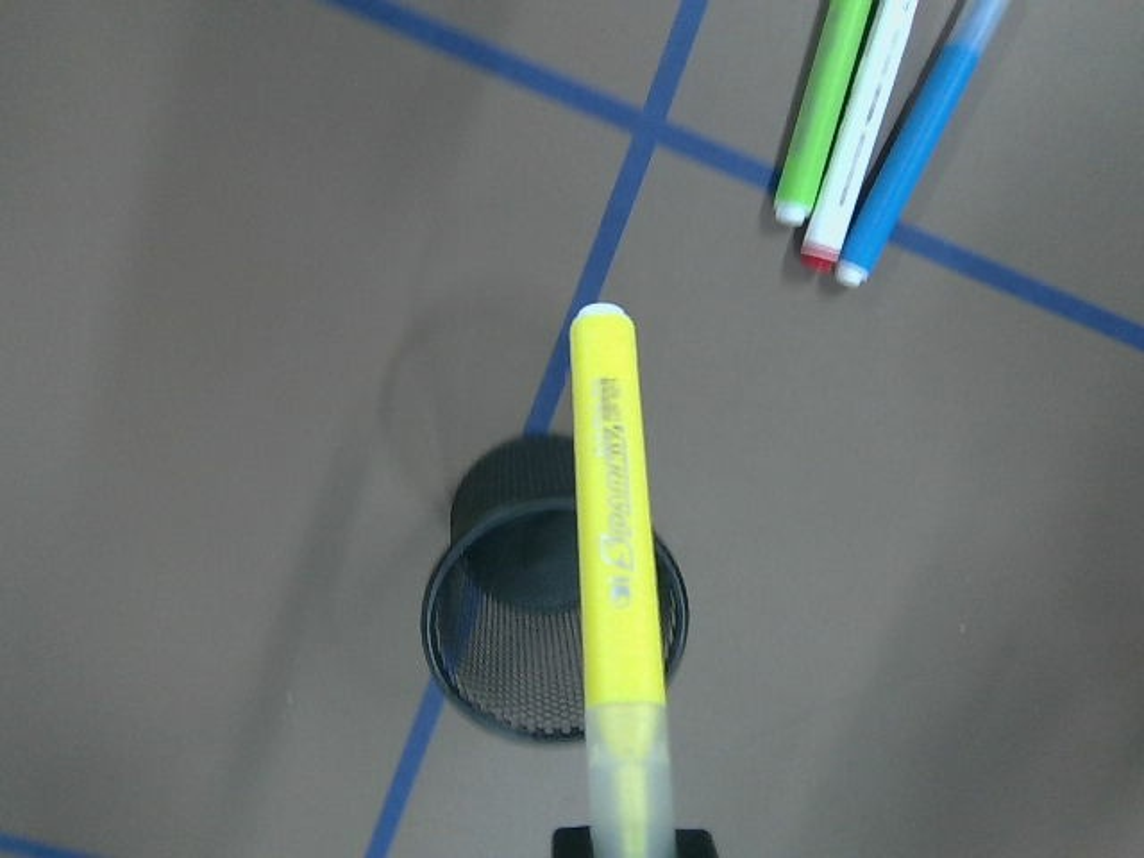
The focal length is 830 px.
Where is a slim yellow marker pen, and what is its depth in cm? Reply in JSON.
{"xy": [626, 698], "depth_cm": 15.0}
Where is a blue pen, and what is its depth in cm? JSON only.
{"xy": [942, 88], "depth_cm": 33.1}
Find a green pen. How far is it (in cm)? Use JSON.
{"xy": [844, 27], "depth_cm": 32.3}
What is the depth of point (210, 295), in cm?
33.9
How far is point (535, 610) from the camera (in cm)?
37.8
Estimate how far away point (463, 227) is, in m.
0.34
